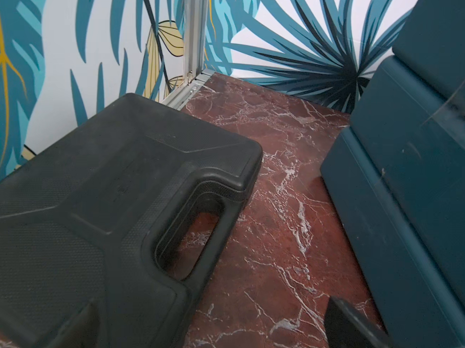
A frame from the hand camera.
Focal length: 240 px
Check the wrist cam and decide if the hand goes up or down to aim at the drawer at (461, 182). Return JSON.
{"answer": "up"}
left or right of the jaws: the handle cut-out at (188, 243)
Return JSON.
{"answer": "left"}
Give the depth of the drawer at (461, 182) relative to the camera. In cm, please. Return JSON.
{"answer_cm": 15.4}
How far forward is the handle cut-out at (188, 243), measured from the fingertips along where the gripper points (cm)? Return JSON.
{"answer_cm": 12.7}
to reach the drawer at (461, 182) do the jaws go right? Return JSON.
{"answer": true}
